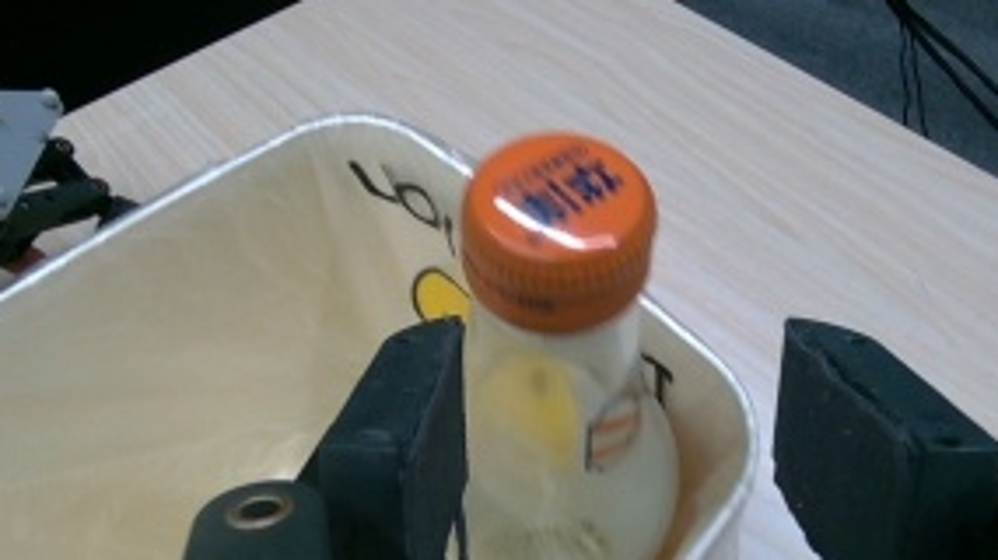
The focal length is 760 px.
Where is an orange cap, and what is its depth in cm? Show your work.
Location: (558, 197)
Opposite edges: (560, 134), (560, 330)
Apparent size = 330 - 134 = 196 px
True size ≈ 3.1 cm
Depth = focal length * true size / apparent size = 760 * 3.1 / 196 = 12.0 cm
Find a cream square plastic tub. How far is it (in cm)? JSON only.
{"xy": [138, 386], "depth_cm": 22.0}
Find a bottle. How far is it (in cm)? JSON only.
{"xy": [537, 274], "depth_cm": 11.8}
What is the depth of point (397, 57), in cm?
45.8
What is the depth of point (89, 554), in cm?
21.3
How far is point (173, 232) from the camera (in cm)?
20.2
